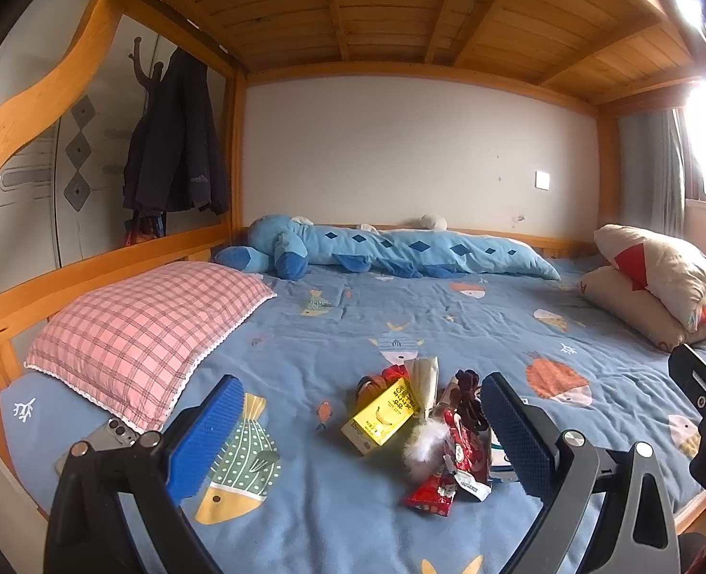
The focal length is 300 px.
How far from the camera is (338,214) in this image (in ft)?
4.46

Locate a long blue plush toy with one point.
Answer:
(385, 252)

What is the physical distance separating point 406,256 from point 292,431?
36.71 inches

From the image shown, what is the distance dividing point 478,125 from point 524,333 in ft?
3.52

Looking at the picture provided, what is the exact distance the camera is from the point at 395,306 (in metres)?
0.87

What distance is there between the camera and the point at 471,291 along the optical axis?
3.253 ft

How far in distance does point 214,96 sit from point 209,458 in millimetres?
1519

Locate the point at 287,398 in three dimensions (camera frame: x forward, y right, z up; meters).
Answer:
(0.432, -0.104, -0.173)

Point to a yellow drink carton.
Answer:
[382, 413]

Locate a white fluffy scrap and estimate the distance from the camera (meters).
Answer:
(425, 441), 0.279 meters

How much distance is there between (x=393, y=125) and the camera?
123.6 cm

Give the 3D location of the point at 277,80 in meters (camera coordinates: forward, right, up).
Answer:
(1.180, -0.384, 1.033)

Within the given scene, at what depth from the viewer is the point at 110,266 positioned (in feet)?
1.94

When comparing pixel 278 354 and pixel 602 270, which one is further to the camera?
pixel 602 270

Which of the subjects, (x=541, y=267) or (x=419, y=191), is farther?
(x=419, y=191)

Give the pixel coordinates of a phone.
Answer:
[104, 441]

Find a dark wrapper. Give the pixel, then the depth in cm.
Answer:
(466, 391), 37.3 cm

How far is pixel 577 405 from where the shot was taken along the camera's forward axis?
0.36m

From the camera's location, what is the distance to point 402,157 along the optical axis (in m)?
1.28

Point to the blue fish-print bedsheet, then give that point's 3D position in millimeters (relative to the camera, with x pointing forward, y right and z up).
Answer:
(313, 525), at (223, -43, -239)

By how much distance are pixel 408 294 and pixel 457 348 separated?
0.39 meters

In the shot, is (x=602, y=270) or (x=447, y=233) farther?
(x=447, y=233)

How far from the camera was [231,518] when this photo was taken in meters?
0.22
